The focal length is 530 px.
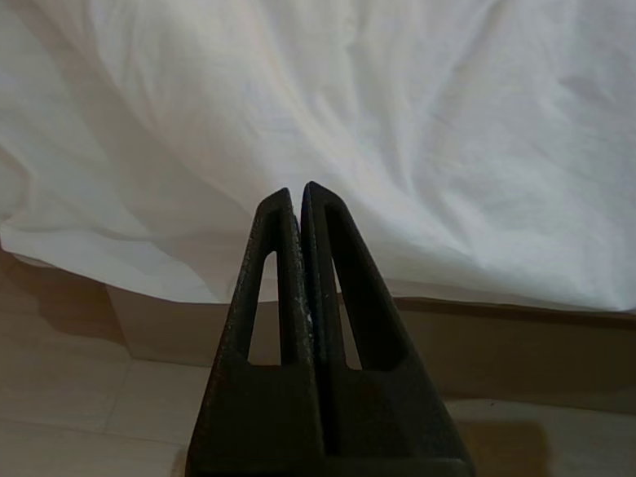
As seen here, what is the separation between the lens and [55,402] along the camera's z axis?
30.85 inches

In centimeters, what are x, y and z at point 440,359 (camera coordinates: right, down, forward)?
(16.3, 16.4, 74.5)

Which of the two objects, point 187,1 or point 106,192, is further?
point 106,192

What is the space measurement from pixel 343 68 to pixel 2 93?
34.3 cm

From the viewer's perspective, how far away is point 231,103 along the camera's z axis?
0.337 m

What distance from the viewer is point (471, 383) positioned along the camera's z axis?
0.797 m

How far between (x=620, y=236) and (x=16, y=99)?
0.518m

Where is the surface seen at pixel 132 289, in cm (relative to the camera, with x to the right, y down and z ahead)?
(-20.2, 5.6, 56.3)

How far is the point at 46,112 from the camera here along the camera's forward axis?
0.487 metres

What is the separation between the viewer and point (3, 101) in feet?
1.583

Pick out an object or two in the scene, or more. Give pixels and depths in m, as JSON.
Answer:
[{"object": "hanging duvet", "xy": [380, 90], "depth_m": 0.366}]

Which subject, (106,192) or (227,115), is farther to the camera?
(106,192)

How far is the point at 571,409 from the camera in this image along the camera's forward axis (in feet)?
2.668

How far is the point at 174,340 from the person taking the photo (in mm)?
791

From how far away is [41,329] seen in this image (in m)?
0.867

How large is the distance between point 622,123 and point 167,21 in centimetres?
31.1
